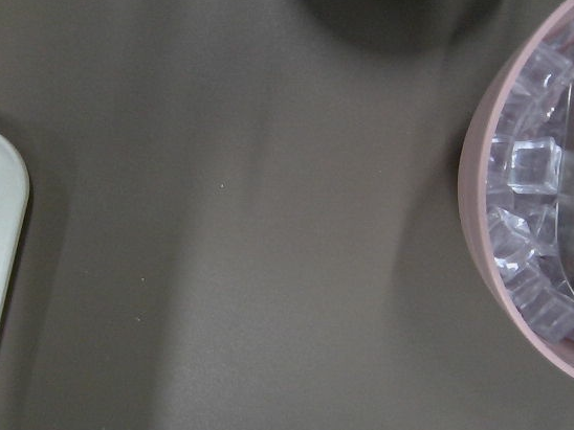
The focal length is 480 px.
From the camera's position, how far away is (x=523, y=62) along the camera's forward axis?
19.7cm

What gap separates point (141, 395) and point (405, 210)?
20.2cm

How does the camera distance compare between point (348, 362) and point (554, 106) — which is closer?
point (554, 106)

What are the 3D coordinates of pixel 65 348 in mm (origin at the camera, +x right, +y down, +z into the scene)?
(-137, 83, 297)

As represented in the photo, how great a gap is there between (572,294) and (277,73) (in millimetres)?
197

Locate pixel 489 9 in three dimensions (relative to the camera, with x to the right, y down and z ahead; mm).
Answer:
(121, -123, 293)

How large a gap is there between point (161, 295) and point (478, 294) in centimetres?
19.9

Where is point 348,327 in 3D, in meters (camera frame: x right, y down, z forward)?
(0.039, 0.072, 0.305)

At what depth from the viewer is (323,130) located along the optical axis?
0.965 ft

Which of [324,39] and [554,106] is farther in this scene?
[324,39]

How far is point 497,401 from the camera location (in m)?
0.315

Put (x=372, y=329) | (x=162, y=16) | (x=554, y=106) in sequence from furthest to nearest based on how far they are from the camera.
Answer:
(x=372, y=329) → (x=162, y=16) → (x=554, y=106)

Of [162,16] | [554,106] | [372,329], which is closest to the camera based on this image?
[554,106]

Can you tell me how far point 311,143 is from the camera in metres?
0.295

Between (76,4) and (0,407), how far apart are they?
25.0cm

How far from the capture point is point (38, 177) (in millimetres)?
288

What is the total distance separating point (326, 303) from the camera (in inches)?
11.94

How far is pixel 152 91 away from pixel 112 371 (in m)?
0.174

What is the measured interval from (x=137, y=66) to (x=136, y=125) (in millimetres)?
34

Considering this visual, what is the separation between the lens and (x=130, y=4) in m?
0.283

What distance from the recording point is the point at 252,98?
290 mm

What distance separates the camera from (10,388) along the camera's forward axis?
297 millimetres
